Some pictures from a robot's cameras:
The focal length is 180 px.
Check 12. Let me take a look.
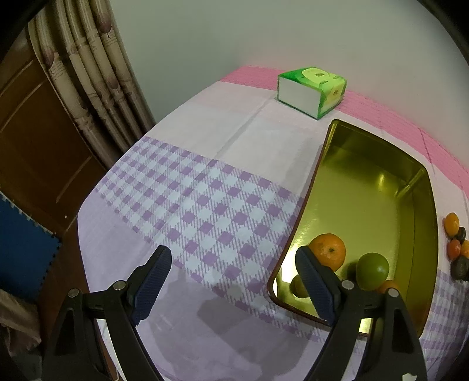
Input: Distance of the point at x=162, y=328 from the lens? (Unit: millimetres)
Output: 136mm.
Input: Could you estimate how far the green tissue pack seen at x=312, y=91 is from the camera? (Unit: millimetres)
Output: 247mm.
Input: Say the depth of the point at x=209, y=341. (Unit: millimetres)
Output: 129mm.
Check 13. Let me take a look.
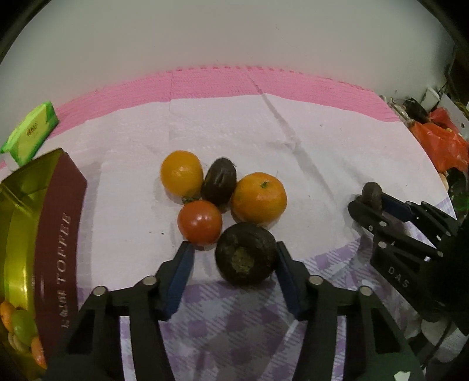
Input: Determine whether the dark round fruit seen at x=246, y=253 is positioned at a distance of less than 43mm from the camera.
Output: No.
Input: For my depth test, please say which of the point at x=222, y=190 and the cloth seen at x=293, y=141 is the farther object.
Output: The cloth seen at x=293, y=141.
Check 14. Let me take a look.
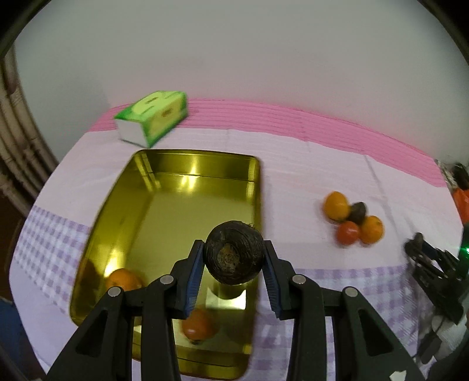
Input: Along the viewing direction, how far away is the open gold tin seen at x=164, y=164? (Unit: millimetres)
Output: 244mm.
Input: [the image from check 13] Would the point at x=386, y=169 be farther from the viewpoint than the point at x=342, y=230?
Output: Yes.
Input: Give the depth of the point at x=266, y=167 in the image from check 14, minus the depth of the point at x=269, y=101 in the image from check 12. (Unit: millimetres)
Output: -43mm.
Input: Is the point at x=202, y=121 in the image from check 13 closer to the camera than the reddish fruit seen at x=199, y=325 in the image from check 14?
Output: No.
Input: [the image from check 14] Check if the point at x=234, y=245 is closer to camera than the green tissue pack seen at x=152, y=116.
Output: Yes.
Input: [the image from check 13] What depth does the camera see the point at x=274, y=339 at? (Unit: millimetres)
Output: 96mm.
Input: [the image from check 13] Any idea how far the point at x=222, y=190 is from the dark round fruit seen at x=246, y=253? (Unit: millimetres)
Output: 48mm.
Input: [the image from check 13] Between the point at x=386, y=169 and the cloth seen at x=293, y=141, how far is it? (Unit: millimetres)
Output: 173mm.
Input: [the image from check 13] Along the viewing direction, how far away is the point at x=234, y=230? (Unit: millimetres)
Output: 111mm.
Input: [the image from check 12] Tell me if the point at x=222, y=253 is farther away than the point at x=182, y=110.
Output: No.
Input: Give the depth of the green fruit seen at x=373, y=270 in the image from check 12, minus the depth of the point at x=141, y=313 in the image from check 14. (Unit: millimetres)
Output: 53mm.
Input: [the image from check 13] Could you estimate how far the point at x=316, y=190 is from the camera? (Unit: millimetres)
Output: 165mm.
